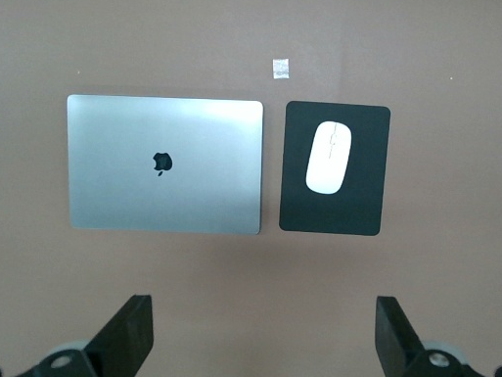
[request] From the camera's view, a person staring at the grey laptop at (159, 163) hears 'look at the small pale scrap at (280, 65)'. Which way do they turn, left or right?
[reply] Right
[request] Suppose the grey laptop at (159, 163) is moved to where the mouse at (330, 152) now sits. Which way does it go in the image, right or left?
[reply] Right
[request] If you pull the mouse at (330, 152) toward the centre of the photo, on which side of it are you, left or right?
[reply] Left
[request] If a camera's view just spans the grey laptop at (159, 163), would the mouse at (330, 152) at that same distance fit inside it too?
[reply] Yes
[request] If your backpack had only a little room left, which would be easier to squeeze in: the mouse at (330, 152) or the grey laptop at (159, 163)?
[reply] The mouse
